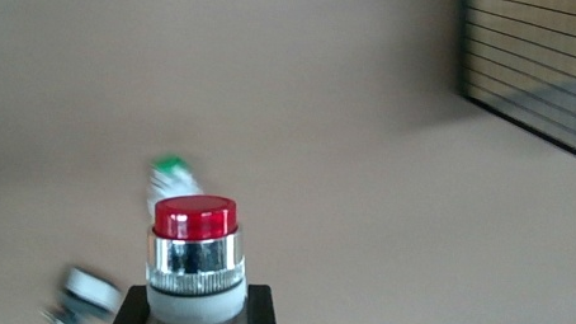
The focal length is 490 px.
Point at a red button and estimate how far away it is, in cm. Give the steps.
Pixel: (185, 217)
Edges: (155, 218), (235, 218)
Size in the image = 235 - 155 = 80 px
Actual size ≈ 2.1 cm
Depth = focal length * actual size / size in the image = 490 * 2.1 / 80 = 12.9 cm
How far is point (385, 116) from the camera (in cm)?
43.6
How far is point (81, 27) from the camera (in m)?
0.369
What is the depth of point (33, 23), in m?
0.362
